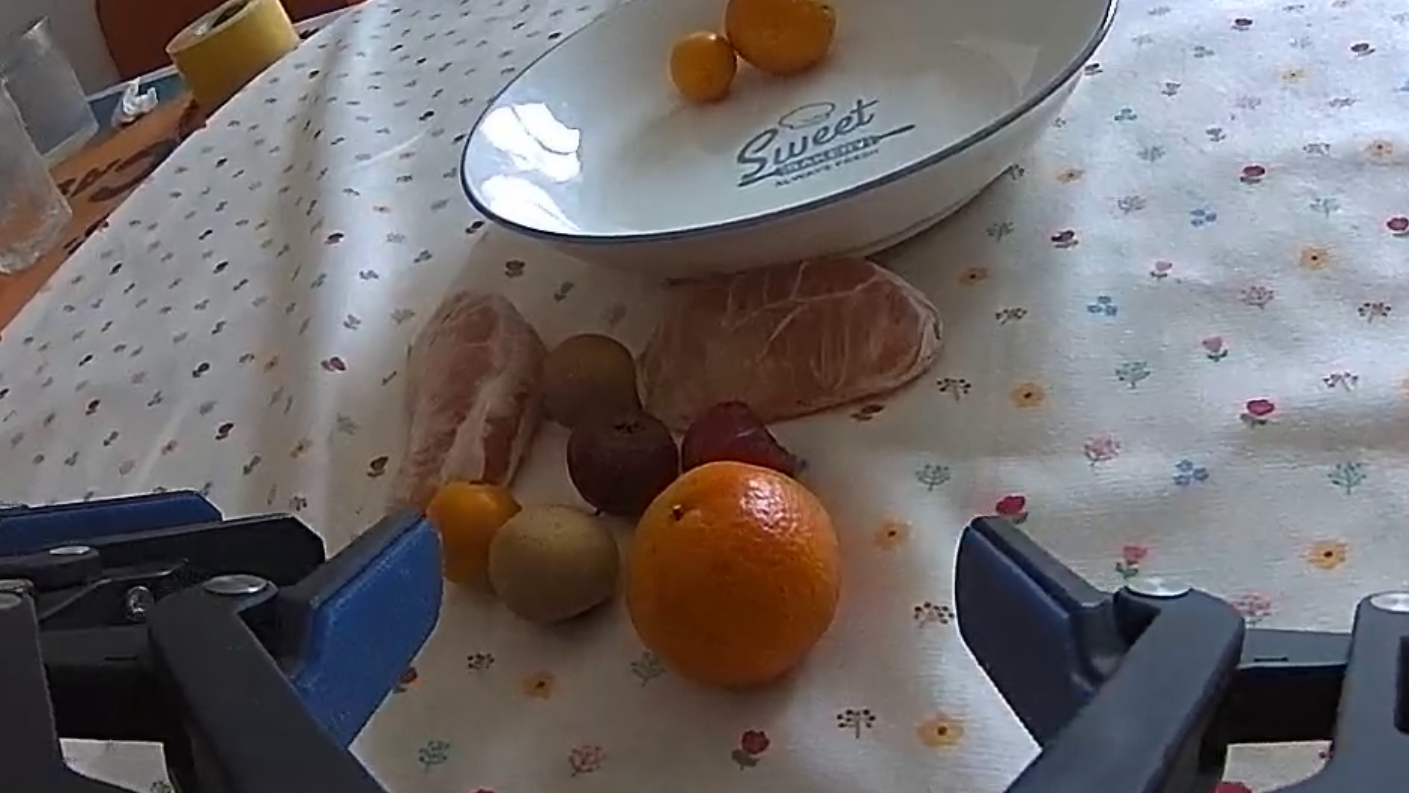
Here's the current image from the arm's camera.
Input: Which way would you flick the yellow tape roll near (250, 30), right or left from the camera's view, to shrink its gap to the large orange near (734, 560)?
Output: right
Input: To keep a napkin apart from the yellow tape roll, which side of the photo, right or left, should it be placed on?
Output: right
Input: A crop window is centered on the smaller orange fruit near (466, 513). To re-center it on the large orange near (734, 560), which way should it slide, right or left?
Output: right
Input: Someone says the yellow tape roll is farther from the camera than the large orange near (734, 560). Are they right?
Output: yes
